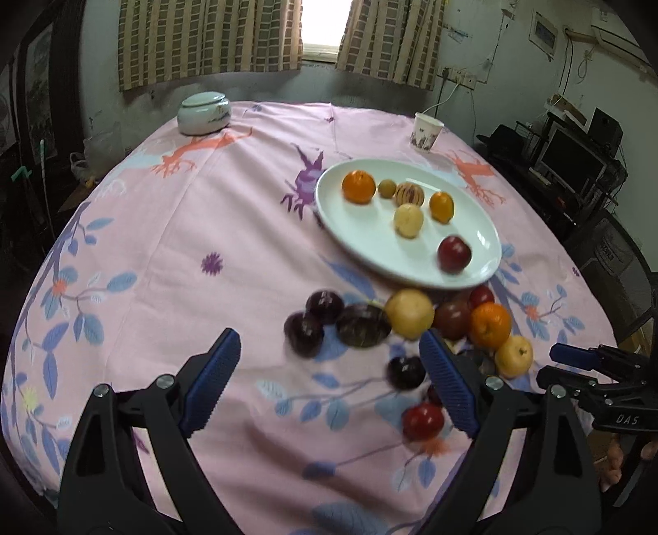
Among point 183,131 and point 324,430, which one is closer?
point 324,430

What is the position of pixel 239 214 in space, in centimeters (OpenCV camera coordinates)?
(-11.0, -5.8, 29.6)

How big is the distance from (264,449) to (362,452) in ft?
0.225

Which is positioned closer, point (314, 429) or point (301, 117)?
point (314, 429)

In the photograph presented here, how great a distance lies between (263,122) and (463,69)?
115.3 cm

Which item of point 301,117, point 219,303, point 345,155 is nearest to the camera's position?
point 219,303

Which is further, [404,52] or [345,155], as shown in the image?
[404,52]

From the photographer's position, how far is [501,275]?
28.6 cm

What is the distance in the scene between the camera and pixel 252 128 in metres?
0.489

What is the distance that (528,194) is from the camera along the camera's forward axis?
87.0 centimetres

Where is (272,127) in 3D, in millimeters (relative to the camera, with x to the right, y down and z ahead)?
(-128, -305, 512)

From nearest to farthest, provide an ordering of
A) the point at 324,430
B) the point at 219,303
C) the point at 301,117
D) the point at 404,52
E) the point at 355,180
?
the point at 324,430, the point at 219,303, the point at 355,180, the point at 301,117, the point at 404,52

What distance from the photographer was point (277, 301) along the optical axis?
224 mm

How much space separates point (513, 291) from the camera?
268 mm

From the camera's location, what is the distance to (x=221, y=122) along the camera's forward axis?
0.481 metres

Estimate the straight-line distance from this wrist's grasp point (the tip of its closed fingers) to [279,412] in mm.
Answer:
88

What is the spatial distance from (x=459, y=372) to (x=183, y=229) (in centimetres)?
30.4

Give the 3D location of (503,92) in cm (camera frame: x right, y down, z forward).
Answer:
(101.4, -97.5, 94.9)

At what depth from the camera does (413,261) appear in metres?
0.272

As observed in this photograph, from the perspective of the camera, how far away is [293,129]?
0.514 m

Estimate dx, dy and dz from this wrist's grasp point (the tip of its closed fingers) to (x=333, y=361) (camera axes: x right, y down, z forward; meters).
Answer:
(0.004, 0.046, 0.061)

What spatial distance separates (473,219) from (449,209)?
0.179 feet

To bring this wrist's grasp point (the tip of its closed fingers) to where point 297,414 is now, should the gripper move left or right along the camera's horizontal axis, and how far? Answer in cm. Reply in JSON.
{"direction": "left", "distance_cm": 2.3}

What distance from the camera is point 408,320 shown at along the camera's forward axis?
0.200m

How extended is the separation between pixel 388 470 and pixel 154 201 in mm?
410

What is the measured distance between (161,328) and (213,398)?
0.150 meters

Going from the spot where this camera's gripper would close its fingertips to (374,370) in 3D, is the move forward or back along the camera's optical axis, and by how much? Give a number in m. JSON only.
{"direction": "forward", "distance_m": 0.059}
